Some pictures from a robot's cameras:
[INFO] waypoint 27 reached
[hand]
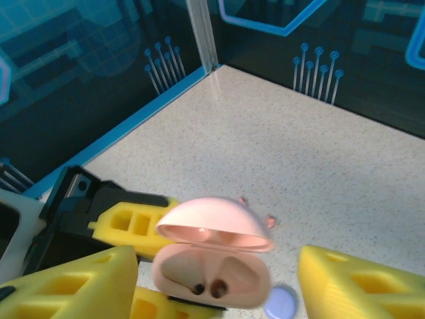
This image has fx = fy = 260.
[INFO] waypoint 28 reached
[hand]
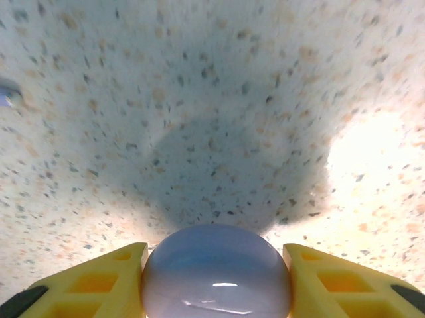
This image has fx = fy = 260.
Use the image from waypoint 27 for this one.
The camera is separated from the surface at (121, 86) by 71.9 centimeters.
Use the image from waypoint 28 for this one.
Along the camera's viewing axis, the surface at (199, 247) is 7.8 centimeters out.
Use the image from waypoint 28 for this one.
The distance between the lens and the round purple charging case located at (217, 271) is 7.4 centimeters.
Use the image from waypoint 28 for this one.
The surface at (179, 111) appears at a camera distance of 8.7 centimeters.
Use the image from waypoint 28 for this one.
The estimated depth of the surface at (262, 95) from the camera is 8.1 centimeters.
